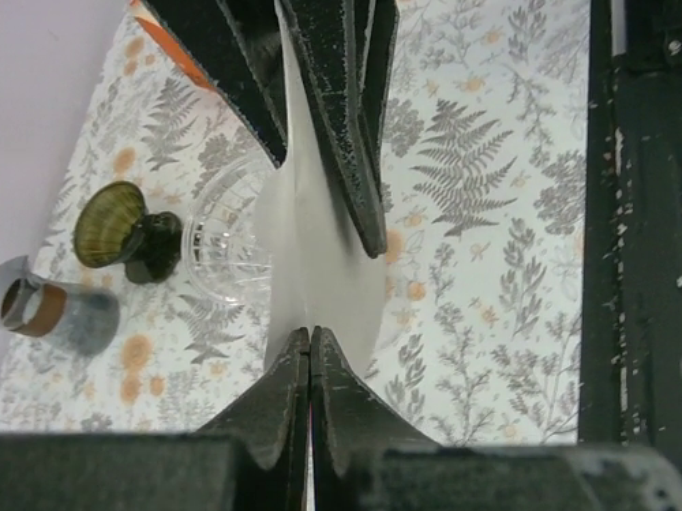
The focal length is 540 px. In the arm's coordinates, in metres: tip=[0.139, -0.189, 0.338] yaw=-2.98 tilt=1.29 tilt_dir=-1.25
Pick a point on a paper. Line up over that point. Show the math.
Paper: pixel (326, 285)
Where the gripper would land: (512, 436)
Offset right in the picture ≈ 0.005 m (as if seen from straight overhead; perspective puts the point's pixel left of the landing spot)
Offset up in the picture ≈ 0.016 m
Picture right, in the arm's axes = (cos(yaw), sin(yaw)) = (cos(-2.98), sin(-2.98)) = (-0.987, -0.161)
Picture up, in the arm's axes = (-sin(yaw), cos(yaw)) = (0.161, -0.987)
Move = offset right · picture right + offset up · picture up = 0.005 · (-0.987, -0.161) + 0.016 · (0.161, -0.987) = (-0.002, -0.017) m
Goal = tip + move = (0.139, -0.189) + (-0.002, -0.017) = (0.137, -0.206) m
Distance to move = √((-0.002)² + (-0.017)²) = 0.017 m
Lined up before the move (within 0.02 m)? 0.017 < 0.02, so yes
